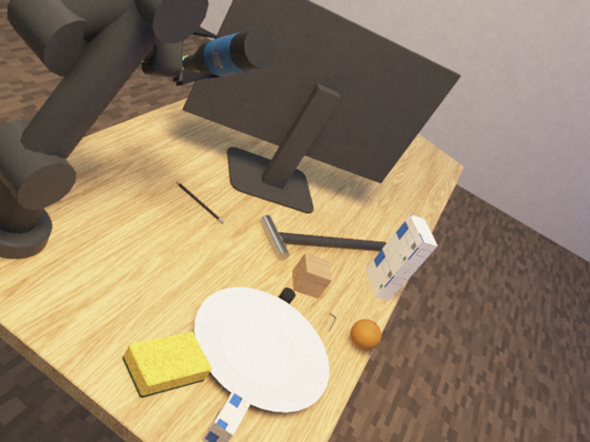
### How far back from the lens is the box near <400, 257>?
1.28 m

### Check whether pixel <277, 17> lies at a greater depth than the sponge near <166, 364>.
yep

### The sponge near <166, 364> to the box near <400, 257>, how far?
0.59 m

